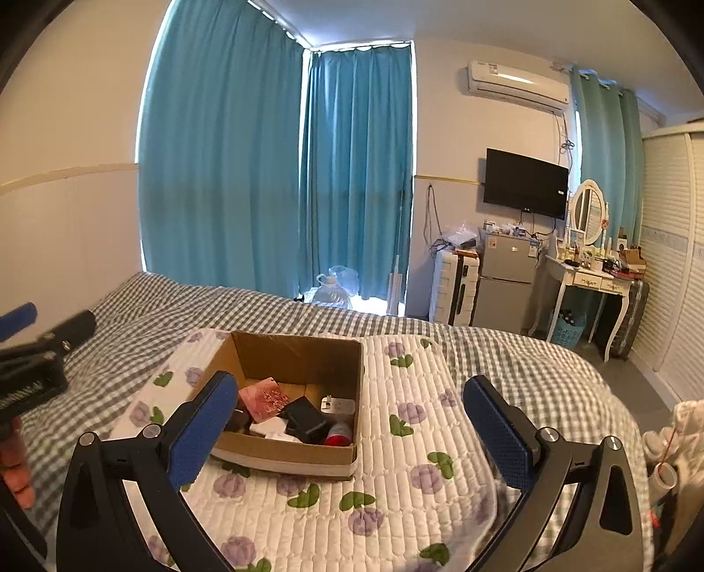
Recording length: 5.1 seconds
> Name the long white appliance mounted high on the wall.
It is an air conditioner.
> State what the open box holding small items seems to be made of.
It seems to be made of cardboard.
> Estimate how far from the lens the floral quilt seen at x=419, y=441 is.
Approximately 33.5cm.
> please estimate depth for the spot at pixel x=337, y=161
The spot at pixel x=337, y=161 sits about 207.1cm away.
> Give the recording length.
5.1 seconds
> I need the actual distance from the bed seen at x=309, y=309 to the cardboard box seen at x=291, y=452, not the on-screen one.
I get 43.8cm.
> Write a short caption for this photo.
Gripper view of a bedroom with an open box on the bed
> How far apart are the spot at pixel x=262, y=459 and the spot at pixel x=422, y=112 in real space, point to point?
~228.3cm
